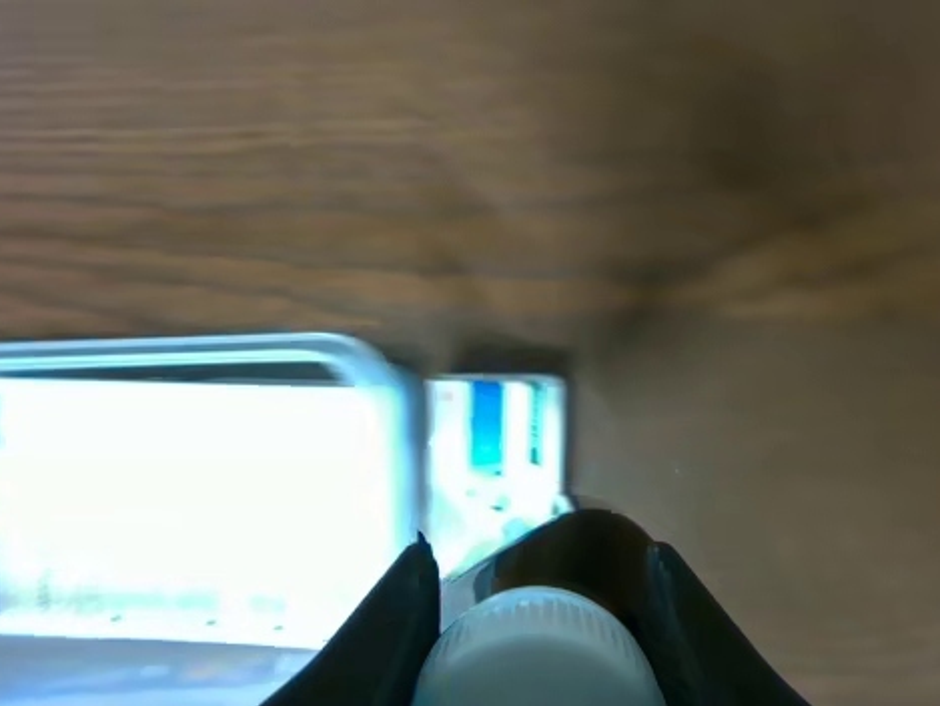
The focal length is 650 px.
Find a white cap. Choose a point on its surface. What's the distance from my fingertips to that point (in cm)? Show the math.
Where the fingertips would meet: at (539, 597), depth ≈ 9.5 cm
White cap: at (536, 660), depth ≈ 7.3 cm
Forward = object depth - fingertip depth = 7.3 - 9.5 = -2.2 cm
Right of the fingertips ≈ 0.0 cm
Down from the fingertips ≈ -0.1 cm
Total distance = √(forward² + right² + down²) = √((-2.2)² + 0.0² + (-0.1)²) = 2.2 cm
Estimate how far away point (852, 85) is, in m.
0.266
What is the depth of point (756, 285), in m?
0.268
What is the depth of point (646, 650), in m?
0.081
